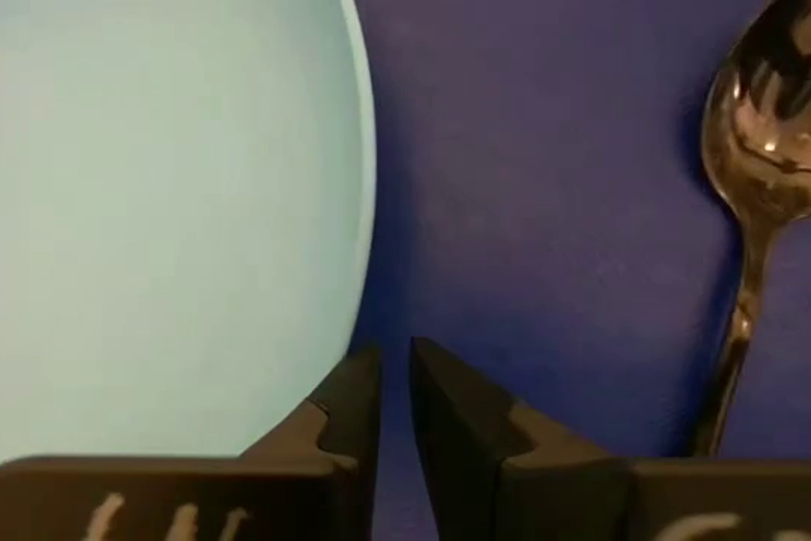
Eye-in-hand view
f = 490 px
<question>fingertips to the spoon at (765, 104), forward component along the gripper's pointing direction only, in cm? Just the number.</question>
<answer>1.6</answer>
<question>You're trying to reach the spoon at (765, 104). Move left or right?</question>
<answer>right</answer>
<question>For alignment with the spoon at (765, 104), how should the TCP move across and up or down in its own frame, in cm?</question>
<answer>right by 8.1 and up by 5.3</answer>
